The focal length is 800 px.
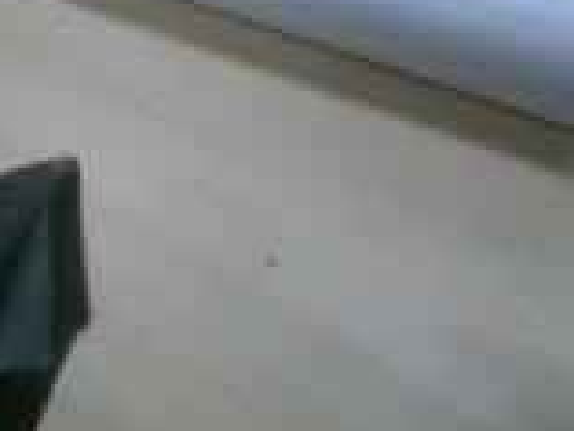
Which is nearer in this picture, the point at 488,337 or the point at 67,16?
the point at 488,337

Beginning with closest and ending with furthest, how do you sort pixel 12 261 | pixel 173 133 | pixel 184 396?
pixel 12 261 → pixel 184 396 → pixel 173 133

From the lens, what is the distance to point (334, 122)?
15.6 cm

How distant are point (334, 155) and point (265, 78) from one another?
0.023m

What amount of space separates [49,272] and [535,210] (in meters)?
0.092

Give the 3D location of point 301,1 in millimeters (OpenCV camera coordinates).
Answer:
(3, -42, 151)

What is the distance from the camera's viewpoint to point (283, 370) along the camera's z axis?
0.445 ft

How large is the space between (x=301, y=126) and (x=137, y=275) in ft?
0.140

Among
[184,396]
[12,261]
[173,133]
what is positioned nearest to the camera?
[12,261]

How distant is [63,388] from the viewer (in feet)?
0.449

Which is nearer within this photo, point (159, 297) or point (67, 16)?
point (159, 297)

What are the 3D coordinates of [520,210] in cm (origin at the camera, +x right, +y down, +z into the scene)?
(4.3, -0.1, 14.5)

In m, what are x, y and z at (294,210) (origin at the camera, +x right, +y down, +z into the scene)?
(0.001, -0.001, 0.148)

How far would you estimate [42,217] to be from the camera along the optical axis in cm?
8.4

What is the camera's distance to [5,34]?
0.172 metres

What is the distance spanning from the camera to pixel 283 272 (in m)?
0.143

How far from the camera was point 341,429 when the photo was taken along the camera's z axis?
131mm

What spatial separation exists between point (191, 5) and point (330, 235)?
0.063 meters

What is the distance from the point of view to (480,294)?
139 millimetres

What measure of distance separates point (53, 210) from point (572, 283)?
92 mm

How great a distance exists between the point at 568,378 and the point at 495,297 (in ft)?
0.057

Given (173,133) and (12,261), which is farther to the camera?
(173,133)

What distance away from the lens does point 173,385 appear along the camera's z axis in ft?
0.446
